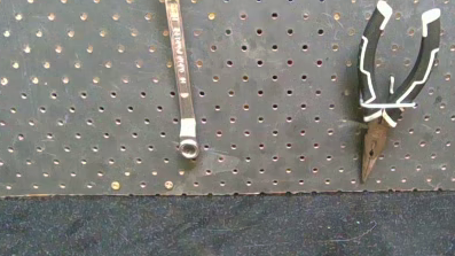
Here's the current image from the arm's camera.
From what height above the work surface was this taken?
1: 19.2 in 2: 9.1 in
2
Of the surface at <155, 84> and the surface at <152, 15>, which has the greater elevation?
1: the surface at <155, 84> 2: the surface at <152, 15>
2
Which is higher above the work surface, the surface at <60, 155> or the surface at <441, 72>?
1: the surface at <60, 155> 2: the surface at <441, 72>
2
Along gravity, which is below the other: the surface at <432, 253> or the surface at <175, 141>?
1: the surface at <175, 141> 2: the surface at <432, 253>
2
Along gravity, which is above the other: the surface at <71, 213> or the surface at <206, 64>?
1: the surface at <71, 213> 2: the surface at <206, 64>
2
